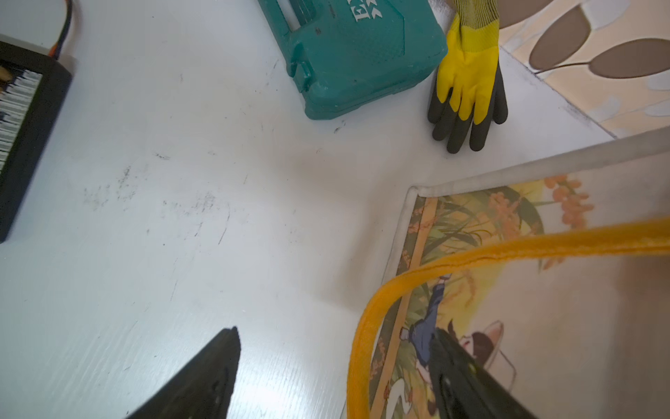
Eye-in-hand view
[request] What side-to-side motion aligns the claw with the yellow handle located at <366, 325> (centimeters)? Positive means right.
[reply] +2.4
